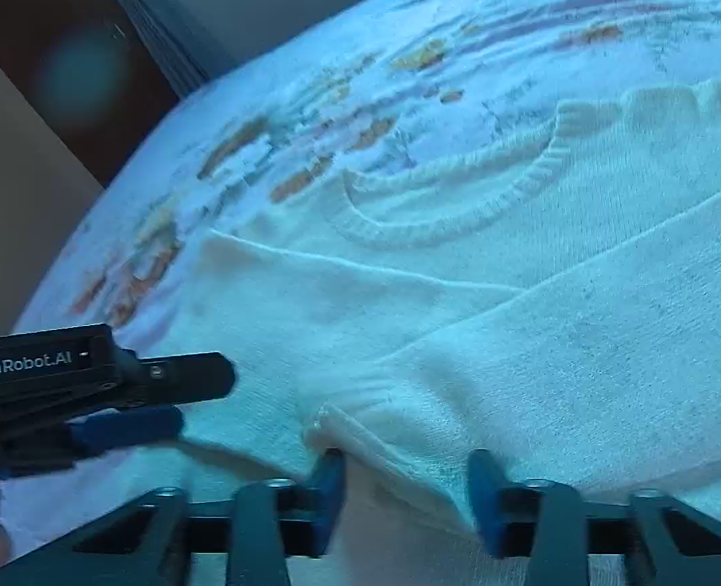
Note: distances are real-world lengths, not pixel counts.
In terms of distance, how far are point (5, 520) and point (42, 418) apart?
0.352 metres

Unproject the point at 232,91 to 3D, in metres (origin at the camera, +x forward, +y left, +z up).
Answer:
(0.989, 0.275, 0.428)

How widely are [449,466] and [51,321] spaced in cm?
66.6

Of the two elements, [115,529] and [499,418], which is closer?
[115,529]

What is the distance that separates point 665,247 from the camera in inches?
6.94

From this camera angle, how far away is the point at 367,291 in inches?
10.21

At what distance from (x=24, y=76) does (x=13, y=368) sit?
2799 mm

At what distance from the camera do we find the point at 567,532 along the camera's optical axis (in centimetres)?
7.0

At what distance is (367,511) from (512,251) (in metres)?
0.134

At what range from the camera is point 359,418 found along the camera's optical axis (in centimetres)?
17.3

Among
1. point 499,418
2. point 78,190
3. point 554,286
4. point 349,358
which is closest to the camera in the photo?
point 499,418

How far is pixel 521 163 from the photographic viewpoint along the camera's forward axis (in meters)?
0.267

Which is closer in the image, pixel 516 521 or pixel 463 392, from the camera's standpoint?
pixel 516 521

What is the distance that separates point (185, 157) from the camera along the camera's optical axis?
781 millimetres

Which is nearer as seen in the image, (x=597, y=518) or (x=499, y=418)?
(x=597, y=518)

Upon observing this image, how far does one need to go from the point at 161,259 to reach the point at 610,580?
0.480 metres

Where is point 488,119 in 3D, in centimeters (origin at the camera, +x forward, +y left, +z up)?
(32.4, -8.5, 12.0)

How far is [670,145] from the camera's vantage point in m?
0.212

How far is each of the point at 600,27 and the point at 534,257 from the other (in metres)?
0.269

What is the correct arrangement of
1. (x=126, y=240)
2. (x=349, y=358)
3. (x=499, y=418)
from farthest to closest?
(x=126, y=240)
(x=349, y=358)
(x=499, y=418)

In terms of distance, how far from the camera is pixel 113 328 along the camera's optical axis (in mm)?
456

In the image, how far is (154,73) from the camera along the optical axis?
193.1cm

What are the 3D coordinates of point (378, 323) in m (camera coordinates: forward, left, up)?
(0.238, -0.008, -0.014)
